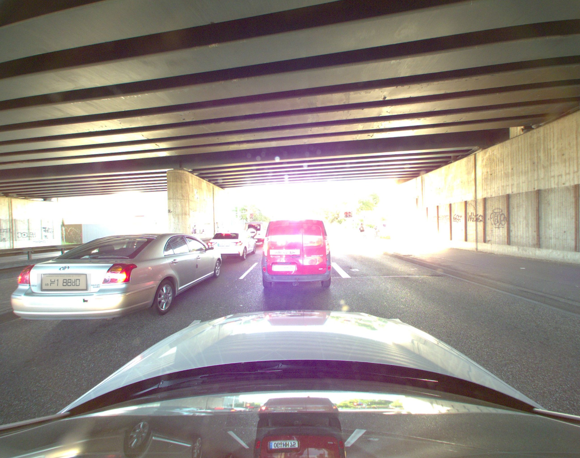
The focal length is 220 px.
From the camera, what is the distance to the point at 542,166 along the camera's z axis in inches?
293

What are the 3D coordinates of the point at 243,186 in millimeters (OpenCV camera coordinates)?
(-4618, -3669, 19746)

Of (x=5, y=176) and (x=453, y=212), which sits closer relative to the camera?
(x=453, y=212)

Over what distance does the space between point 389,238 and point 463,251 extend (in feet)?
31.6

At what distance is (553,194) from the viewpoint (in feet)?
23.4

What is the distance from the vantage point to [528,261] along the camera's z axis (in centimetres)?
725

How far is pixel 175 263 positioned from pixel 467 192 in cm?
1291

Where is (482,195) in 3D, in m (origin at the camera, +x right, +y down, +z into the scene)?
(8.58, -1.44, 9.89)

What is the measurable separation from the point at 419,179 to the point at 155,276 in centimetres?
1613

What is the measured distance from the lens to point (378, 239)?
19.9 metres

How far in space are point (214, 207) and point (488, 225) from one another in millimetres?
16591

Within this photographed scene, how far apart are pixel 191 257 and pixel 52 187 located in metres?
21.9

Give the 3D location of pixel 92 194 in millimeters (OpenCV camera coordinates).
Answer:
(-20729, -3354, 22365)

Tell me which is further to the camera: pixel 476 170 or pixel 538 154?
pixel 476 170

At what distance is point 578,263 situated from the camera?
6434mm

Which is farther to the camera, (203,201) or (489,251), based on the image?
(203,201)

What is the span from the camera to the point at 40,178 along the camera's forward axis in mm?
14770

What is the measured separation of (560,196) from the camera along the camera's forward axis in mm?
6931

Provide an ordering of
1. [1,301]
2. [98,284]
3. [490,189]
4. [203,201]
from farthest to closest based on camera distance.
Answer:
[203,201], [490,189], [1,301], [98,284]

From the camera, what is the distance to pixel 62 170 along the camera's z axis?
1457cm

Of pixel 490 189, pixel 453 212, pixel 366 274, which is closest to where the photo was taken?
pixel 366 274

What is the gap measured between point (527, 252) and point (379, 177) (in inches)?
447

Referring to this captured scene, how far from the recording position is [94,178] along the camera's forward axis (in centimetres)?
1534
